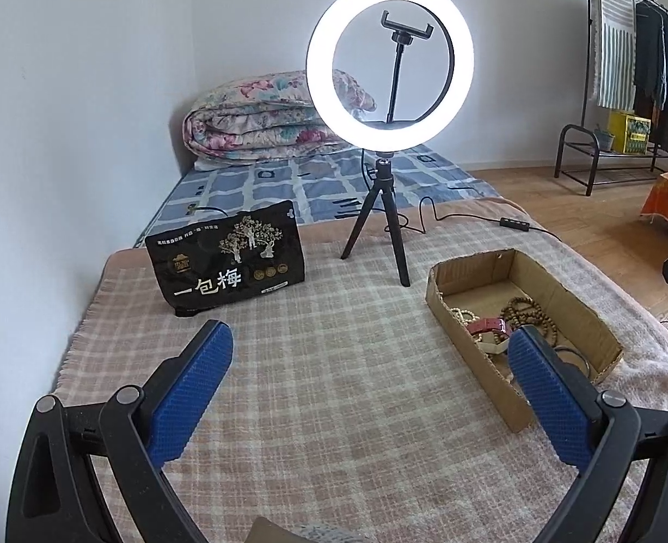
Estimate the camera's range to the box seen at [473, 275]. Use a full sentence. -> The box seen at [473, 275] lies at roughly 49 centimeters from the camera.
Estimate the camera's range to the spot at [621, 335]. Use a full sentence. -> The spot at [621, 335] lies at roughly 37 centimeters from the camera.
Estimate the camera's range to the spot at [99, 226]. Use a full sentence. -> The spot at [99, 226] lies at roughly 60 centimeters from the camera.
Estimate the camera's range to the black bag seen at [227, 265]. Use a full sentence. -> The black bag seen at [227, 265] lies at roughly 50 centimeters from the camera.
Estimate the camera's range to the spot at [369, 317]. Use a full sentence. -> The spot at [369, 317] lies at roughly 49 centimeters from the camera.
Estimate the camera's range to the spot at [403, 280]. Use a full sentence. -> The spot at [403, 280] lies at roughly 55 centimeters from the camera.
